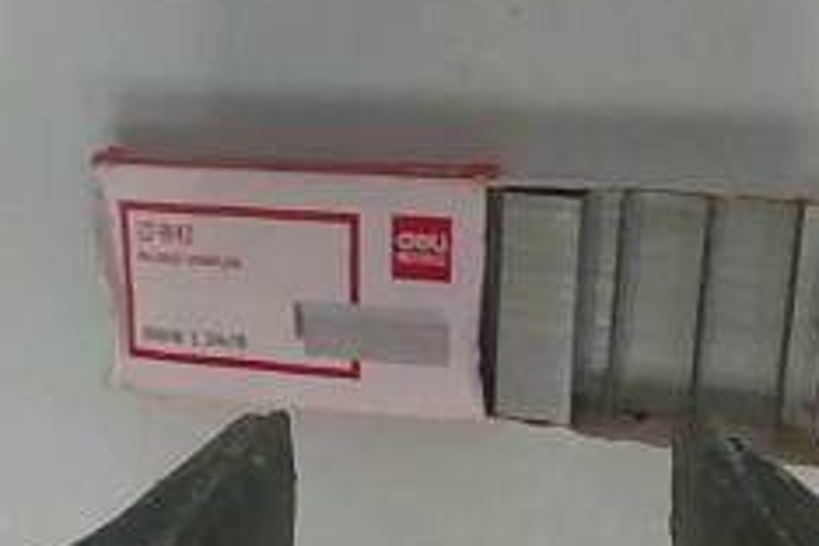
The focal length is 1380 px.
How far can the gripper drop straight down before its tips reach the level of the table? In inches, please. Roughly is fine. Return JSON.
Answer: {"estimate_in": 3}
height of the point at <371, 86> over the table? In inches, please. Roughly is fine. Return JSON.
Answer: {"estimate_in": 0}
